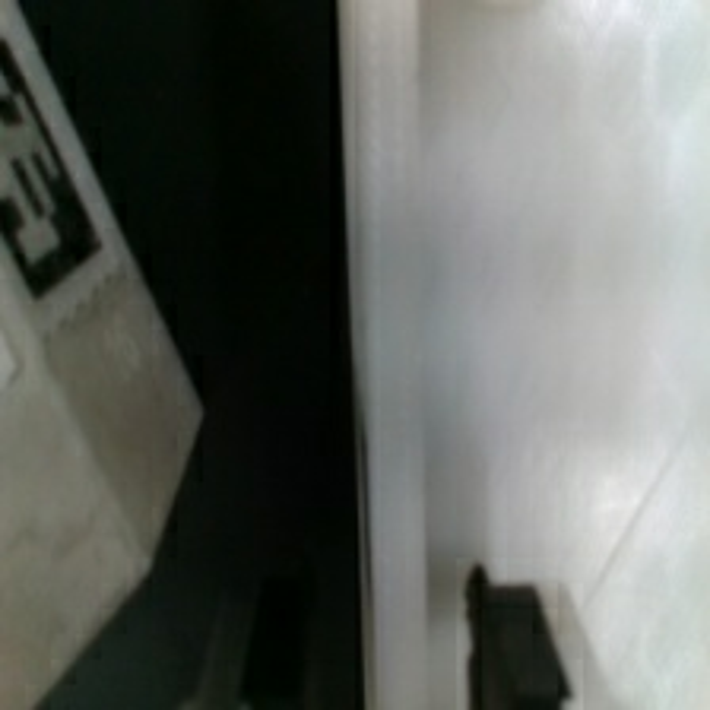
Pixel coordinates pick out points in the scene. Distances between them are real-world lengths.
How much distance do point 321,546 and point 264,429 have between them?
17 mm

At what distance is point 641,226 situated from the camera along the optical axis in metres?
0.089

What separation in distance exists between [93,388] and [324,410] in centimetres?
3.9

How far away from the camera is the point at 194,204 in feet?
0.270

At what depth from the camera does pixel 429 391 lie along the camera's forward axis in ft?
0.284

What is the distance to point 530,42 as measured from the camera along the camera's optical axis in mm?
83

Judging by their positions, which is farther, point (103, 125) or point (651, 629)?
point (651, 629)

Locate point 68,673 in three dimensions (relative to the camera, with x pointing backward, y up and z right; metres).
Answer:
(-0.093, -0.034, -0.054)

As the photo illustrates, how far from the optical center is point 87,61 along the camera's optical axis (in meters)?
0.077

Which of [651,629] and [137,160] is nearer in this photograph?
[137,160]

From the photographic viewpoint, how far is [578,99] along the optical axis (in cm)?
8.5

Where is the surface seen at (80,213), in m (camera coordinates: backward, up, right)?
(-0.072, 0.011, -0.040)

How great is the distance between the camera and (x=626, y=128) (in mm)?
86

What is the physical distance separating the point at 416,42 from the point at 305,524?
0.051 meters

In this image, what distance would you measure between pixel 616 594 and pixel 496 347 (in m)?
0.040

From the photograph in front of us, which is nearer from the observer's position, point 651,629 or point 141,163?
point 141,163

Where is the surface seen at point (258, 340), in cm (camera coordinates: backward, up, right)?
(-8.7, 0.1, -1.8)

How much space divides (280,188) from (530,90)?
0.043 m

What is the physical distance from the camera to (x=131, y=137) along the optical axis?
8.0cm

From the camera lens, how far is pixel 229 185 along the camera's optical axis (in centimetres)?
8.2
